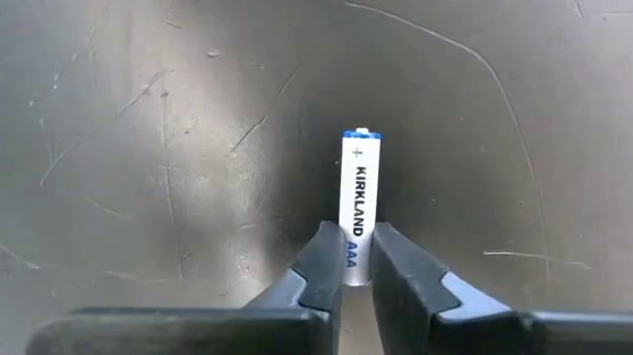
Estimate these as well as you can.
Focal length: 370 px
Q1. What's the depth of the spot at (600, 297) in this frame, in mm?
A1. 112

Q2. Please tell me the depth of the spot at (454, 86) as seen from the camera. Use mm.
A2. 102

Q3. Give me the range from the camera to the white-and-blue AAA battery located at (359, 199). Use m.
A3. 0.098

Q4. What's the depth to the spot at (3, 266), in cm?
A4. 11.0

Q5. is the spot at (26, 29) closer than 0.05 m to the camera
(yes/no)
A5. No.

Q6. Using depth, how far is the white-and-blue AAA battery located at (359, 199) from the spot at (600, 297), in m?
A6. 0.085

